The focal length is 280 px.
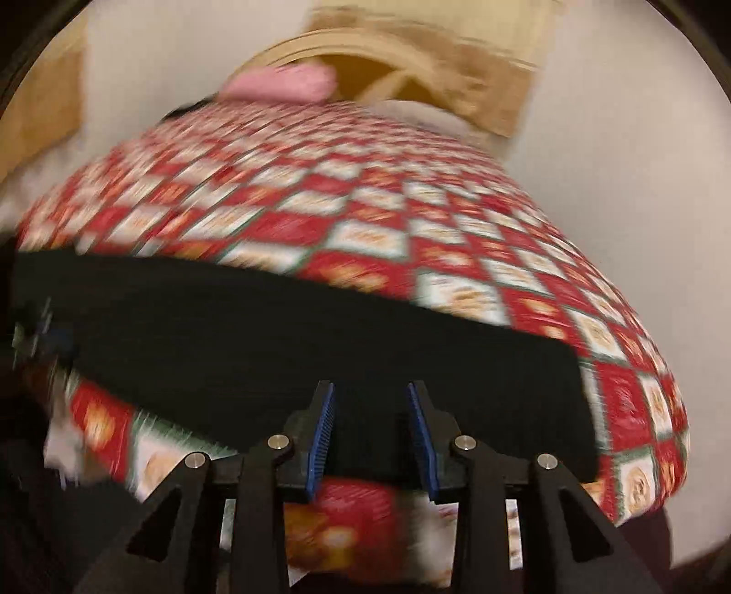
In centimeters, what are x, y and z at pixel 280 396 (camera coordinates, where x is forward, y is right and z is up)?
(13.2, -4.4, -4.1)

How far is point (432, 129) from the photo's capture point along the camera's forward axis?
43.97 inches

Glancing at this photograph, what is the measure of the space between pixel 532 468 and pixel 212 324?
175 mm

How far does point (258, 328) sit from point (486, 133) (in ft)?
5.830

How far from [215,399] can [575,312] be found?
1.200 ft

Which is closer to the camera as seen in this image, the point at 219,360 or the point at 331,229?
the point at 219,360

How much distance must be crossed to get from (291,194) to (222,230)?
0.411ft

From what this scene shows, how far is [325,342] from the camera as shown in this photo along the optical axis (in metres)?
0.158

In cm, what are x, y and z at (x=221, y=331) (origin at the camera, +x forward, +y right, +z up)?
(15.3, -8.9, -1.1)

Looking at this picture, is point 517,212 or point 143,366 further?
point 517,212

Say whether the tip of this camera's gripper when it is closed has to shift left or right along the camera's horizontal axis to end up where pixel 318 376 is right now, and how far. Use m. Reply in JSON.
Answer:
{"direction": "left", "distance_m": 0.028}

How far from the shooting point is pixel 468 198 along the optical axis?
0.499 metres

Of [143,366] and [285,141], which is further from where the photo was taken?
[285,141]

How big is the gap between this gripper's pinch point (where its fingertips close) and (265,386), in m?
0.055

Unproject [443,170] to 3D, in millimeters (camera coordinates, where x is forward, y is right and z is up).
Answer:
(610, 177, 346)

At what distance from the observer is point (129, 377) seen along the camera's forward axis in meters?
0.119

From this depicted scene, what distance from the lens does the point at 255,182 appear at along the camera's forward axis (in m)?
0.375

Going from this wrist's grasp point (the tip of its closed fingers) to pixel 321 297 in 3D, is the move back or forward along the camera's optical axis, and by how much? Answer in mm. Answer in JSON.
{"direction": "forward", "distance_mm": 54}

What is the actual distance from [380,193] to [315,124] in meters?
0.541

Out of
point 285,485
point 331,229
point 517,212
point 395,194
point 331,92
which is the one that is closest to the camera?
point 285,485

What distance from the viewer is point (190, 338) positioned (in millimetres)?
146

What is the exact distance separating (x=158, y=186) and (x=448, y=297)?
476 mm

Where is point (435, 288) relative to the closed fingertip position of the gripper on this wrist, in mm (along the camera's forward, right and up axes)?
(125, 58, 60)

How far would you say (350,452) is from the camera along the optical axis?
0.399 ft

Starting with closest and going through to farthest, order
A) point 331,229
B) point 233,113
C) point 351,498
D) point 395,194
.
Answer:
point 351,498 < point 331,229 < point 395,194 < point 233,113

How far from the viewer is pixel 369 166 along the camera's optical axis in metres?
0.505

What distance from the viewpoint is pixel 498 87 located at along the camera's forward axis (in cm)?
112.2
